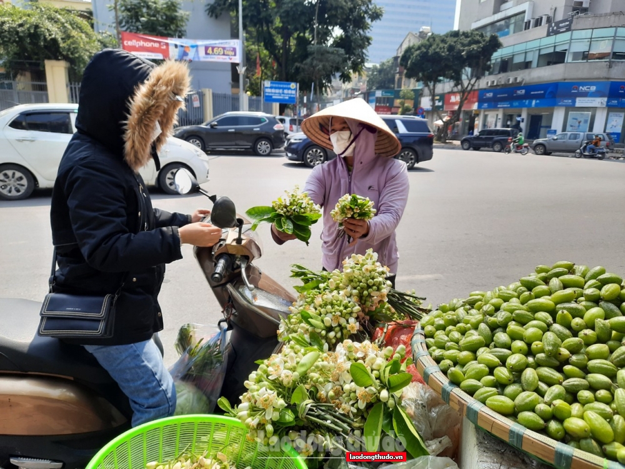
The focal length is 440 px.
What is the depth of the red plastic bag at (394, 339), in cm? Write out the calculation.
Edge pixels: (411, 319), (412, 381)
Real size ≈ 25.0 cm
Size in pixels = √((412 − 411)² + (381 − 319)²) = 62 px
Depth = focal length × real size / size in pixels = 440 × 25.0 / 62 = 177.4 cm
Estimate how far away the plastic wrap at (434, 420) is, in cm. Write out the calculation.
Edge pixels: (410, 383), (455, 457)
Real size ≈ 28.0 cm
Size in pixels = √((455 − 410)² + (457 − 383)²) = 87 px
Depth = focal length × real size / size in pixels = 440 × 28.0 / 87 = 141.6 cm
